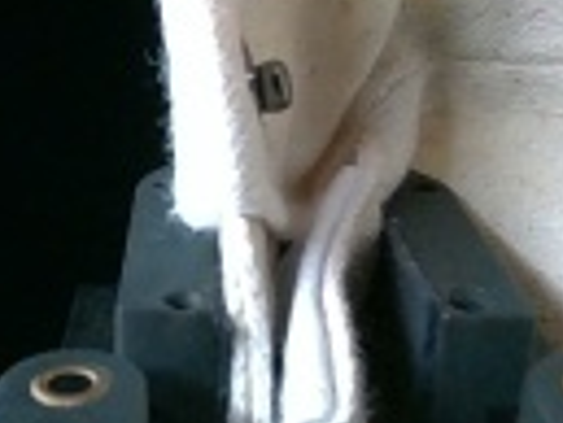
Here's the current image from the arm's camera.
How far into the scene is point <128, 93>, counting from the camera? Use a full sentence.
Looking through the camera, point <128, 93> is about 117.0 cm away.
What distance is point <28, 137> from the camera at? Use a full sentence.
The depth at point <28, 137> is 112.9 cm.
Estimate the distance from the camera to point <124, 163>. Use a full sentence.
Point <124, 163> lies at roughly 119.4 cm from the camera.
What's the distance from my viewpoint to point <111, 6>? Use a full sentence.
Point <111, 6> lies at roughly 113.1 cm from the camera.
